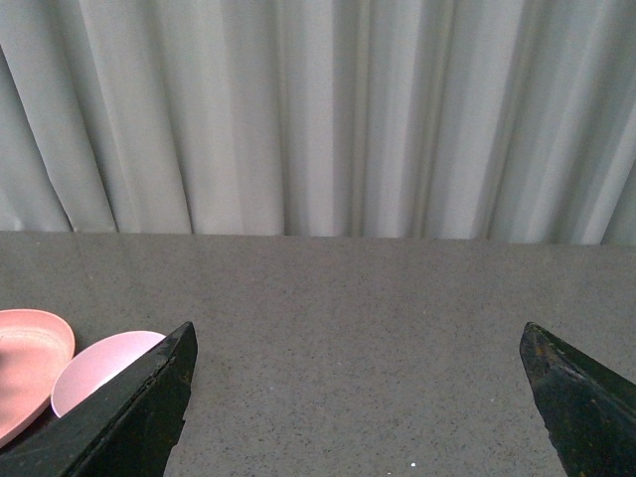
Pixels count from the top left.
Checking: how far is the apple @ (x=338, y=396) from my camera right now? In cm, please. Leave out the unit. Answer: no apple in view
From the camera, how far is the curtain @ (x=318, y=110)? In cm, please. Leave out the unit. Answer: 62.6
